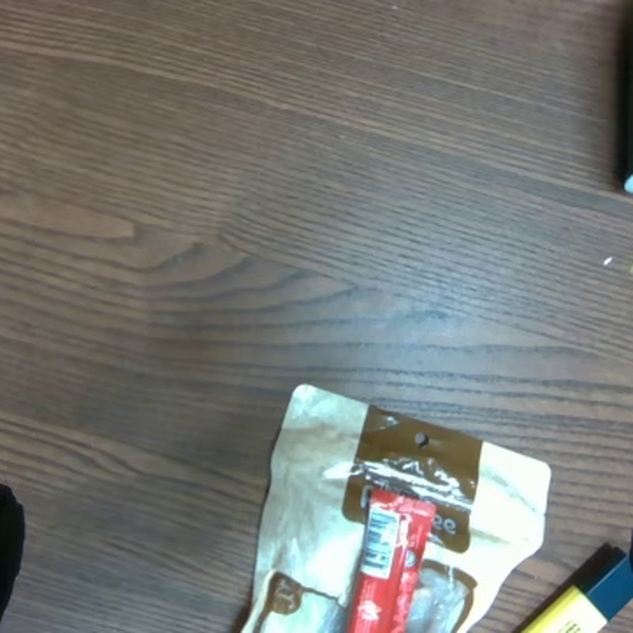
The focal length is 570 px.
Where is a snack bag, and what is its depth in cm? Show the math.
Pixel: (354, 449)
Endpoints: (263, 506), (534, 551)
Size in the image = sqrt((534 - 263)**2 + (551 - 506)**2) = 275 px
Actual size ~ 15.2 cm
Depth = focal length * actual size / size in the image = 570 * 15.2 / 275 = 31.5 cm
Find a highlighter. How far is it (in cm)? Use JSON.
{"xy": [591, 600], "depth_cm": 31.2}
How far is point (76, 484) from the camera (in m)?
0.322
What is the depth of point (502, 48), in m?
0.340
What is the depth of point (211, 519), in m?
0.323
